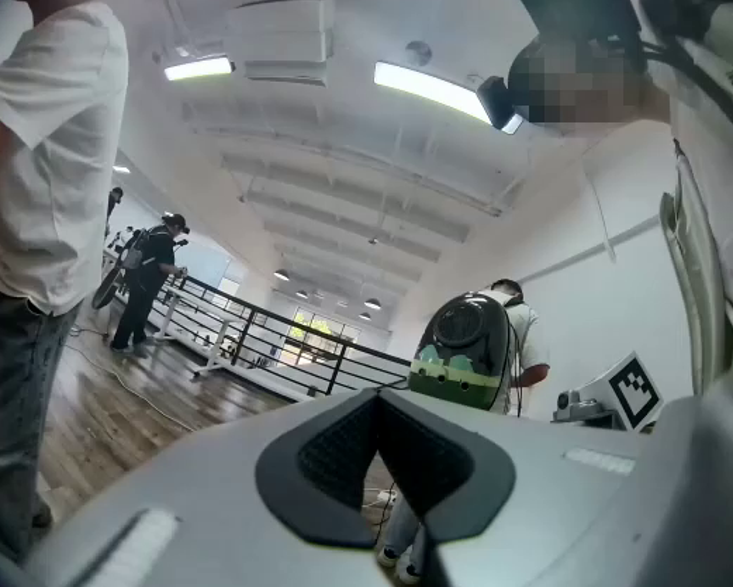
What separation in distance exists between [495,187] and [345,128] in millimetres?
2267

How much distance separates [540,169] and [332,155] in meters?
2.858

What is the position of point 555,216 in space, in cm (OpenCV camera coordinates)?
(191.5, -78.8, 165.0)

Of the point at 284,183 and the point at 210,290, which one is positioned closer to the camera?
the point at 210,290

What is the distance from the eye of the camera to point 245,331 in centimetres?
271.6

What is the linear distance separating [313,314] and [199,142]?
429.3 cm

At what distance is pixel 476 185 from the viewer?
2645mm

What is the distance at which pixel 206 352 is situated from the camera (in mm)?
2532

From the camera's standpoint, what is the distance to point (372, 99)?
1.968 metres

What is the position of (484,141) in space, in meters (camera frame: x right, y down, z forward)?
(1.414, -1.843, 2.026)

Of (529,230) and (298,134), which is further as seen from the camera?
(298,134)

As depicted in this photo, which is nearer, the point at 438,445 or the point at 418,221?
the point at 438,445

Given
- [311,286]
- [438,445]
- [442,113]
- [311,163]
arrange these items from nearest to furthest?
[438,445] < [442,113] < [311,163] < [311,286]

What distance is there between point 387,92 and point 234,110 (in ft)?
7.577

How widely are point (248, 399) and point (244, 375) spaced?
58.3cm

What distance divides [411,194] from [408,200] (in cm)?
13.7

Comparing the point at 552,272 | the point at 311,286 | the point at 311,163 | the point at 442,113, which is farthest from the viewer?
the point at 311,286

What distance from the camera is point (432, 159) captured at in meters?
2.531

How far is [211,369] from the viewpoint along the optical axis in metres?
2.318

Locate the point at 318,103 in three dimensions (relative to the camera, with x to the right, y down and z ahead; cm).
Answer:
(-63.7, -242.9, 215.2)

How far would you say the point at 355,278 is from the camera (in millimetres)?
5271

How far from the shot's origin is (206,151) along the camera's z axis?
303.3cm

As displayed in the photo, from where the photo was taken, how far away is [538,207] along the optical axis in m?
1.950
